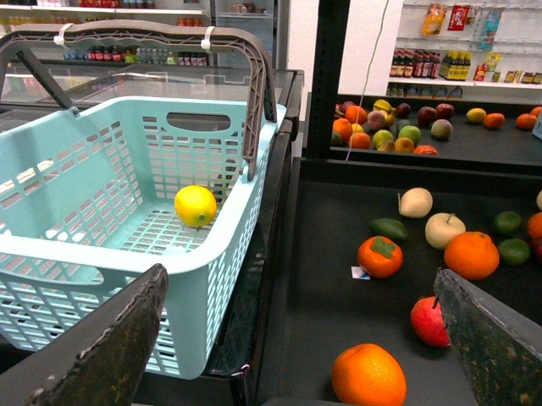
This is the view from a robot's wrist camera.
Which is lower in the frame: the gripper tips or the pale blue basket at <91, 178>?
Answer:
the gripper tips
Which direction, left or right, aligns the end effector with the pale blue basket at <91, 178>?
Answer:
left
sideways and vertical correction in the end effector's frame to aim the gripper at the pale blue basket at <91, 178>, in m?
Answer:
left 0.256 / down 0.128
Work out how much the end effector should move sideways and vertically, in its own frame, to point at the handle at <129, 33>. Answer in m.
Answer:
left 0.136 / up 0.054
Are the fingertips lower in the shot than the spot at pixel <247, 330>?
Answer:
no
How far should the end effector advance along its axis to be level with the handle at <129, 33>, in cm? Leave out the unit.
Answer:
26.4
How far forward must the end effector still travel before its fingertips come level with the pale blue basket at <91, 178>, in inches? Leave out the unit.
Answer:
13.5
